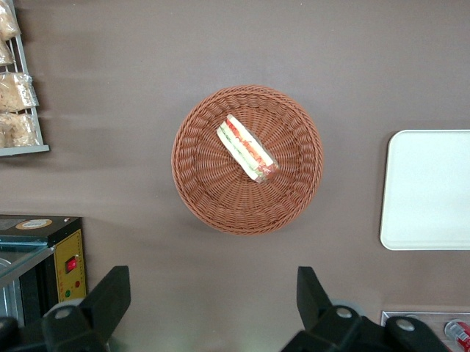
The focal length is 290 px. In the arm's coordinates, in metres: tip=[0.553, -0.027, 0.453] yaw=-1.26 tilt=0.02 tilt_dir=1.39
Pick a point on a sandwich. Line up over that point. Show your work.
Sandwich: at (246, 149)
Where the gripper would land: (234, 172)
Error right in the picture ≈ 0.024 m
Error up in the picture ≈ 0.052 m
Picture right, in the arm's axes = (cos(yaw), sin(yaw)) = (cos(-1.26), sin(-1.26)) = (0.306, -0.952)
Picture up, in the arm's axes = (-sin(yaw), cos(yaw)) = (0.952, 0.306)
Move = error right × picture right + error up × picture up = 0.024 × (0.306, -0.952) + 0.052 × (0.952, 0.306) = (0.057, -0.007) m
Target = tip + move = (0.553, -0.027) + (0.057, -0.007) = (0.610, -0.034) m
Length of the move = √(0.057² + (-0.007)²) = 0.057 m
Lined up before the move (within 0.02 m)? 0.057 ≥ 0.02, so no
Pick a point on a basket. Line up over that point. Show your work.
Basket: at (198, 198)
Where the gripper would land: (234, 172)
Error right in the picture ≈ -0.074 m
Error up in the picture ≈ -0.051 m
Picture right, in the arm's axes = (cos(yaw), sin(yaw)) = (cos(-1.26), sin(-1.26)) = (0.306, -0.952)
Picture up, in the arm's axes = (-sin(yaw), cos(yaw)) = (0.952, 0.306)
Move = error right × picture right + error up × picture up = -0.074 × (0.306, -0.952) + (-0.051) × (0.952, 0.306) = (-0.071, 0.055) m
Target = tip + move = (0.553, -0.027) + (-0.071, 0.055) = (0.482, 0.028) m
Length of the move = √((-0.071)² + 0.055²) = 0.090 m
Lined up before the move (within 0.02 m)? 0.090 ≥ 0.02, so no
